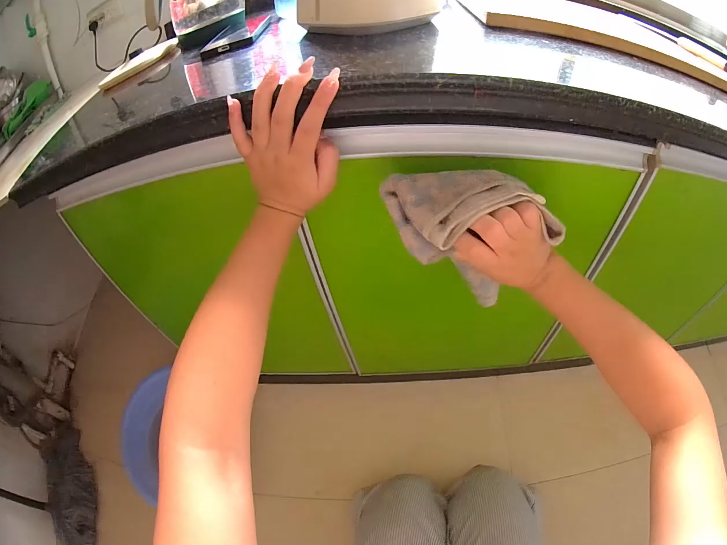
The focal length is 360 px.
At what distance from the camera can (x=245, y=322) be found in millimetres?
272

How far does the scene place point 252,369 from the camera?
0.268 m

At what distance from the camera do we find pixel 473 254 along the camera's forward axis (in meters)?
0.287

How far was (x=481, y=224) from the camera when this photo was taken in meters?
0.271

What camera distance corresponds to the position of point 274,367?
3.789ft

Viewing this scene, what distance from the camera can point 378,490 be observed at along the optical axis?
0.617 meters

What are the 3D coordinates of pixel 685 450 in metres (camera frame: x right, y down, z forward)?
(0.254, 0.148, 0.170)

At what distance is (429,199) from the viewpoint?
0.954 ft

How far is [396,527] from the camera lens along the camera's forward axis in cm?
52.2

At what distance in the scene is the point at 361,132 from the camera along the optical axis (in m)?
0.331
